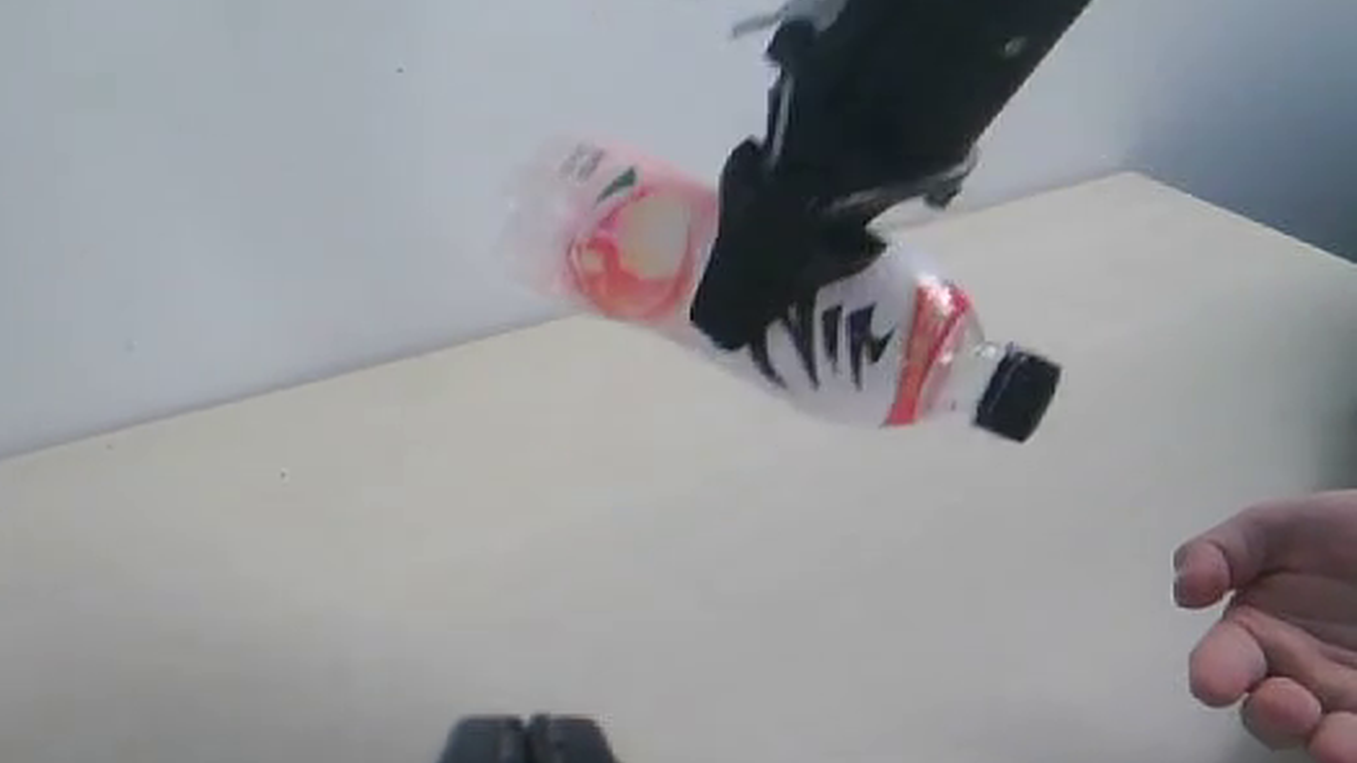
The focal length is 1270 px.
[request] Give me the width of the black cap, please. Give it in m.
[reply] 0.019 m
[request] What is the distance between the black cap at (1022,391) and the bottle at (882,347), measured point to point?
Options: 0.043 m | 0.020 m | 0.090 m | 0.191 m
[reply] 0.043 m
